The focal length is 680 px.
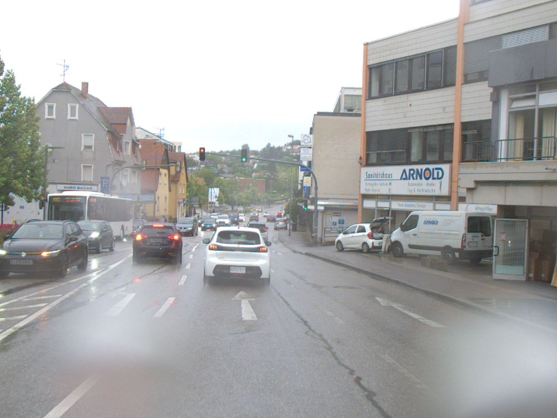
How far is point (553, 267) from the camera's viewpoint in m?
24.9

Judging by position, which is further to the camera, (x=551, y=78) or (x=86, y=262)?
(x=551, y=78)

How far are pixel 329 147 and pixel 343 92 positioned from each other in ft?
26.7

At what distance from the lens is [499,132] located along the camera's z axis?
25224 millimetres

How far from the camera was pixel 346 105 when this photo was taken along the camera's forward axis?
6658 cm

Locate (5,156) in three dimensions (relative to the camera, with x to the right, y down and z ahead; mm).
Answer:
(-18430, -3392, 46102)

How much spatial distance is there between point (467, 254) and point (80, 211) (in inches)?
884

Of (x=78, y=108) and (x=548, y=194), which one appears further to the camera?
(x=78, y=108)

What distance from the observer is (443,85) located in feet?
116

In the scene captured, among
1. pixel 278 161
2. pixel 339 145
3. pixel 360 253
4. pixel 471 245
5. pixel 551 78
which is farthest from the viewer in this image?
pixel 339 145

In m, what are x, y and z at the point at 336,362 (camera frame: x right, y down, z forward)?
(0.66, 1.67, 7.82)

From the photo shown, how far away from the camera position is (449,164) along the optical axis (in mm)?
34489

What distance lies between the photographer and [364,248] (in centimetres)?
3616

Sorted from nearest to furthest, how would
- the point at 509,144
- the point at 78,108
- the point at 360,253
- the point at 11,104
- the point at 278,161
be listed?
the point at 509,144, the point at 360,253, the point at 11,104, the point at 278,161, the point at 78,108

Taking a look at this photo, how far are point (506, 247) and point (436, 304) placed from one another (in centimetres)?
1117

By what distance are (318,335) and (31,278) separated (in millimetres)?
10650

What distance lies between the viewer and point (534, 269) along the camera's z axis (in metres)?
24.7

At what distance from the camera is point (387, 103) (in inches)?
1530

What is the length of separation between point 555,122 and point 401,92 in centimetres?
1880

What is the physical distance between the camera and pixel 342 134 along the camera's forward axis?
60889 mm

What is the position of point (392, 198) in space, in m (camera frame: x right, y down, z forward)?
(6.36, -0.54, 38.40)

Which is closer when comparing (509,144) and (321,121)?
(509,144)

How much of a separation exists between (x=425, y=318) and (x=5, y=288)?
29.9 feet
